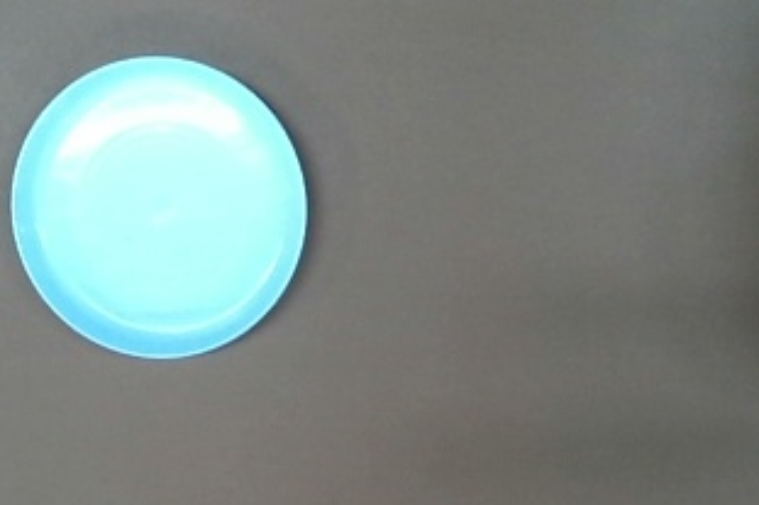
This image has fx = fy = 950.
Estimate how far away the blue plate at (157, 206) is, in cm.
58.9
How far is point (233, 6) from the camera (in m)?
0.579
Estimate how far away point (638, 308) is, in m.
0.593
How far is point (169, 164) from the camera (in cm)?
59.3
